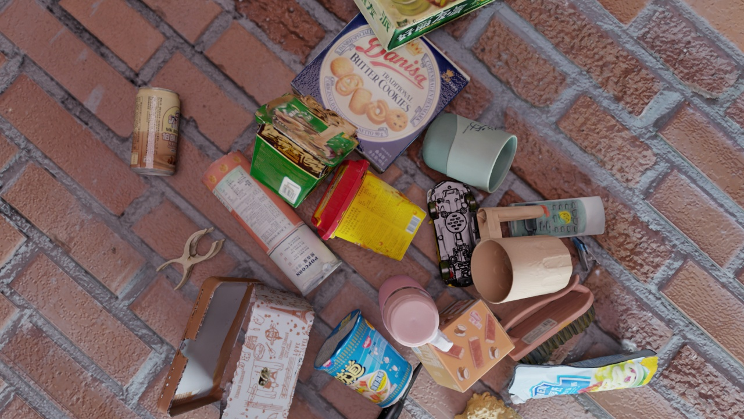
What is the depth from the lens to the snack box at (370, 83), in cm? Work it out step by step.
Opposite edges: (447, 56), (357, 150)
Actual size parallel to the image plane: about 18.4 cm
Size in the image = sqrt((447 - 357)^2 + (150 - 56)^2) = 130 px
Focal length: about 530 px
Depth = focal length * actual size / size in the image = 530 * 18.4 / 130 = 75.0 cm
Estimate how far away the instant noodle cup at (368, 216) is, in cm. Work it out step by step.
Opposite edges: (326, 188), (414, 237)
Actual size parallel to the image plane: about 13.6 cm
Size in the image = sqrt((414 - 326)^2 + (237 - 188)^2) = 101 px
Depth = focal length * actual size / size in the image = 530 * 13.6 / 101 = 71.4 cm
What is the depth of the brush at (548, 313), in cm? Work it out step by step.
Opposite edges: (508, 354), (588, 288)
Actual size parallel to the image plane: about 14.4 cm
Size in the image = sqrt((588 - 508)^2 + (354 - 288)^2) = 104 px
Depth = focal length * actual size / size in the image = 530 * 14.4 / 104 = 73.4 cm
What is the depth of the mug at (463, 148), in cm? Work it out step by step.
Opposite edges: (425, 134), (510, 167)
Actual size parallel to the image plane: about 12.5 cm
Size in the image = sqrt((510 - 425)^2 + (167 - 134)^2) = 91 px
Depth = focal length * actual size / size in the image = 530 * 12.5 / 91 = 72.8 cm
